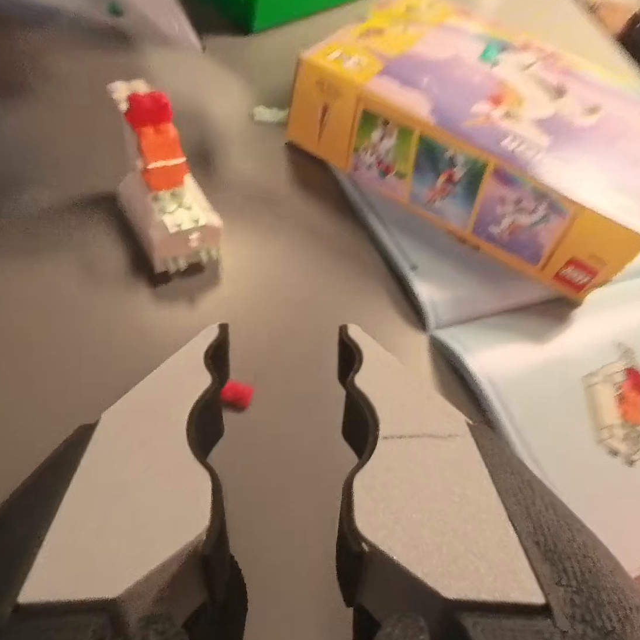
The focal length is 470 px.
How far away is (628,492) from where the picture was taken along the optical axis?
205 mm

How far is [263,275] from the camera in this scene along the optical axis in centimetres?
22.7

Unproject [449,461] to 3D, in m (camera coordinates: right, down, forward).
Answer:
(0.023, 0.026, 0.085)

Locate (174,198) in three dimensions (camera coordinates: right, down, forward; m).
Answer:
(-0.065, -0.052, 0.209)

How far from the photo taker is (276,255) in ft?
0.776

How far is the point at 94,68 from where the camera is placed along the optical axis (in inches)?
11.35

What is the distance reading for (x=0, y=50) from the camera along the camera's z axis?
27.6cm

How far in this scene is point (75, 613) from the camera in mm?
56

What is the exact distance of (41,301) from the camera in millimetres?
188

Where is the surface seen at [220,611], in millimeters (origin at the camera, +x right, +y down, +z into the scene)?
(-32, 93, 138)

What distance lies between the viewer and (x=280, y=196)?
26.3cm

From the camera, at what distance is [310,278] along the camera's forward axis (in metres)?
0.233
